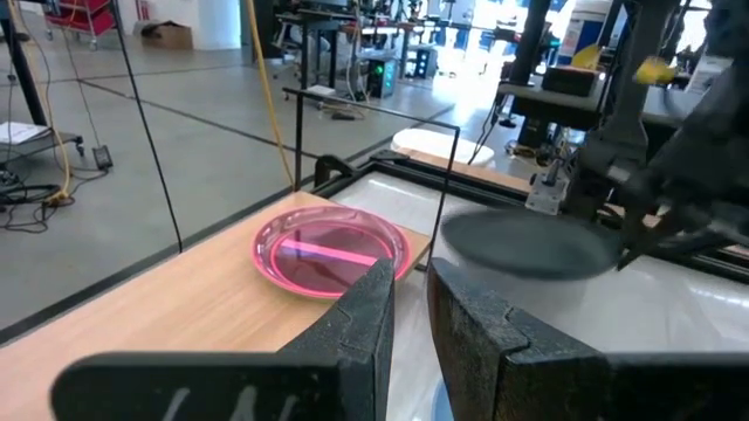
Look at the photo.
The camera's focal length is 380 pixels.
Relative to where the hand is now, is the pink plate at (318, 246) left or right?
Left.
Teleop check — nudging the hand 160 mm forward, would it still be short of the pink plate?
Yes.
